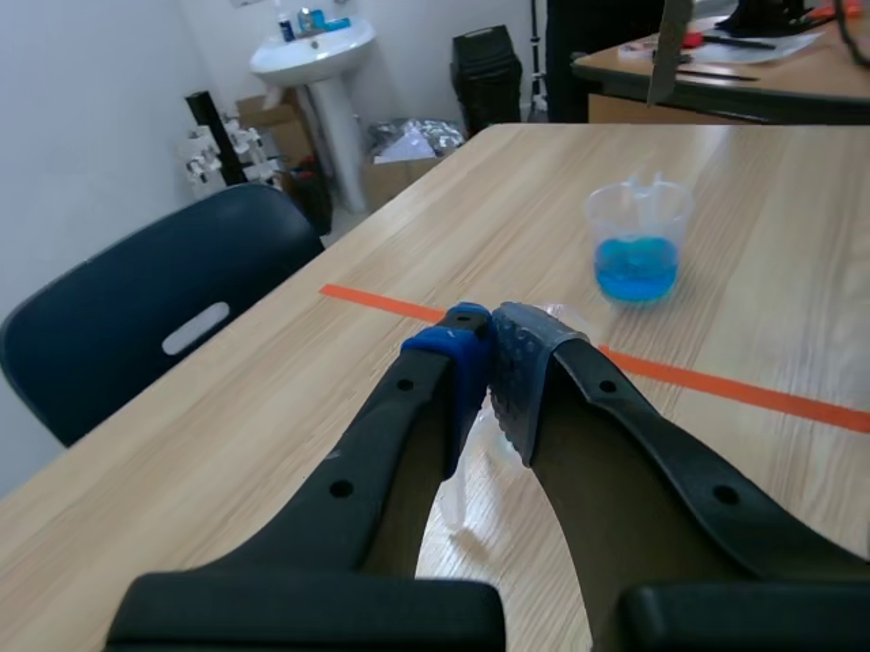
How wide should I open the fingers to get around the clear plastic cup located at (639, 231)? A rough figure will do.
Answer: 8 centimeters
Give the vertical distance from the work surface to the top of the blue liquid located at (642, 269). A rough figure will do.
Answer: 6 centimeters
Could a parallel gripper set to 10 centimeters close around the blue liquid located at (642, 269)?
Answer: yes
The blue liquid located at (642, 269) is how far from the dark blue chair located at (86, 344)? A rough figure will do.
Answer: 61 centimeters
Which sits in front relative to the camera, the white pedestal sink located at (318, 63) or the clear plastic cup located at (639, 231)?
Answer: the clear plastic cup
